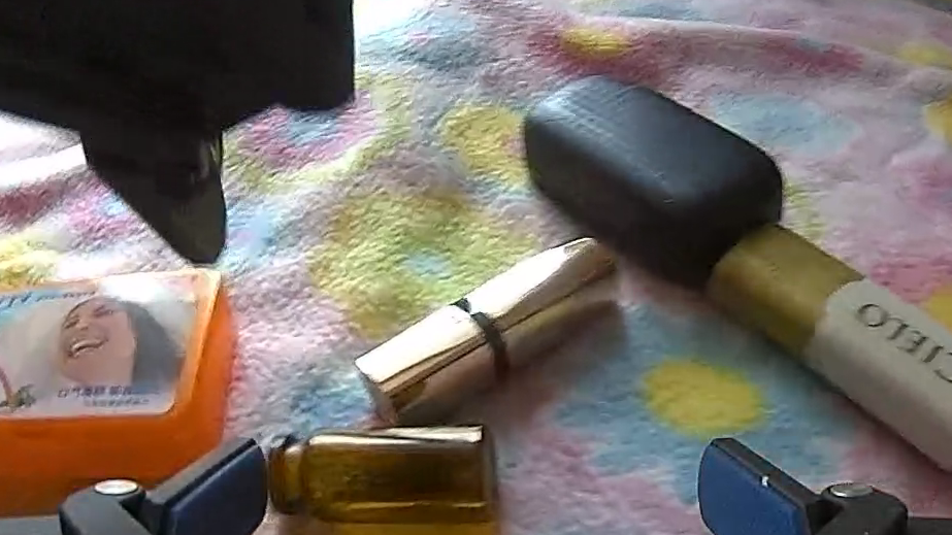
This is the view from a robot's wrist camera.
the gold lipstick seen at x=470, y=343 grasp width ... 22 mm
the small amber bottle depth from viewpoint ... 162 mm
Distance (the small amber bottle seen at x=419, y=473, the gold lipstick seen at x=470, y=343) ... 37 mm
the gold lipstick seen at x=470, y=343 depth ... 186 mm
